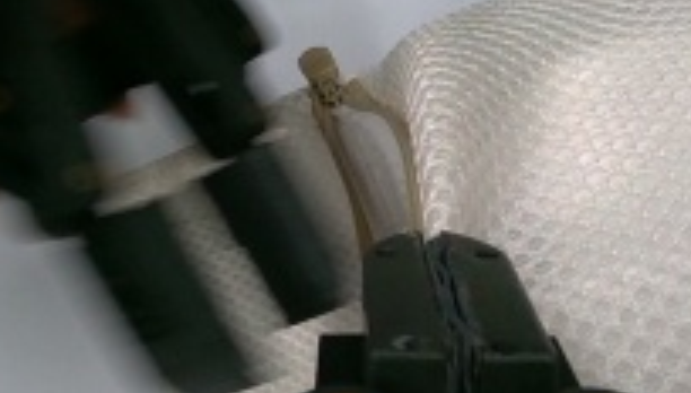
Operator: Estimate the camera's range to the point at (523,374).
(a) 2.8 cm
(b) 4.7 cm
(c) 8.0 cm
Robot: (c)
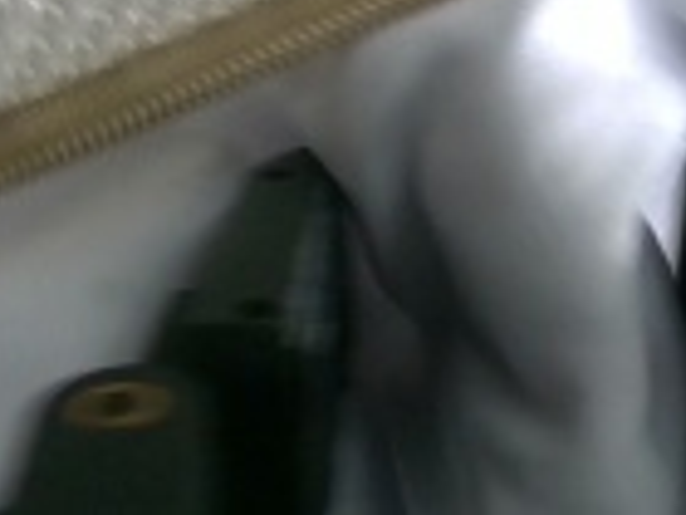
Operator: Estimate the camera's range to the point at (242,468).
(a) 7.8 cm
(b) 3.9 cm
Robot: (a)
